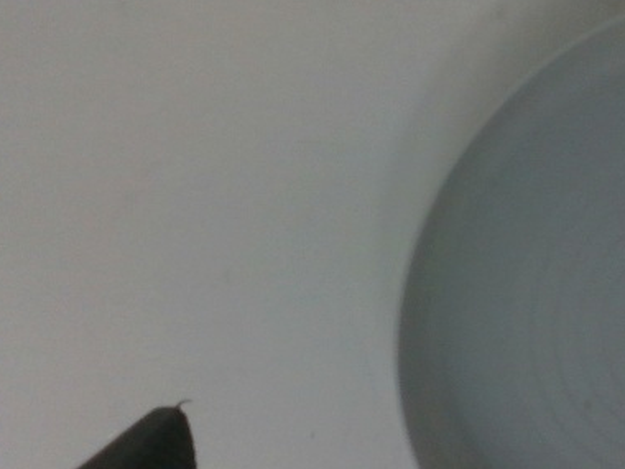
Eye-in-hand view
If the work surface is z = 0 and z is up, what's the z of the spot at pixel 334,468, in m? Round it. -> 0.00 meters
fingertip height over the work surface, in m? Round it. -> 0.09 meters
